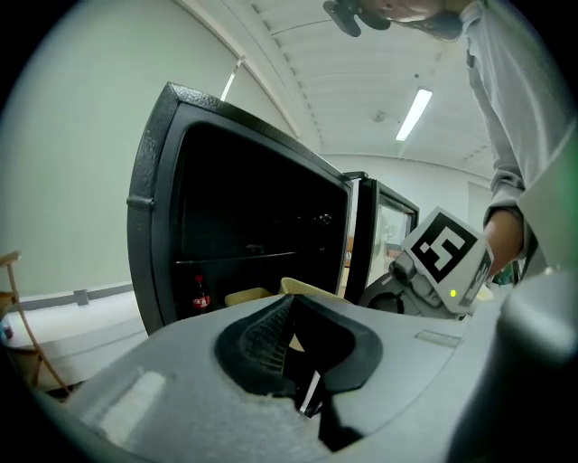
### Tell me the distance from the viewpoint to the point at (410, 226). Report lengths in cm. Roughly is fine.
approximately 44 centimeters

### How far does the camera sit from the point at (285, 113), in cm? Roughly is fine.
approximately 162 centimeters

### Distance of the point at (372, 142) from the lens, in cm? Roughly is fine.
approximately 234 centimeters

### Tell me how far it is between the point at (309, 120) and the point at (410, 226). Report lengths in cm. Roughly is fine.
approximately 245 centimeters

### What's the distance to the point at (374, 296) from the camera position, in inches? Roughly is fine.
approximately 6 inches

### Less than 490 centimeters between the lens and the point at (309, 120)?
yep

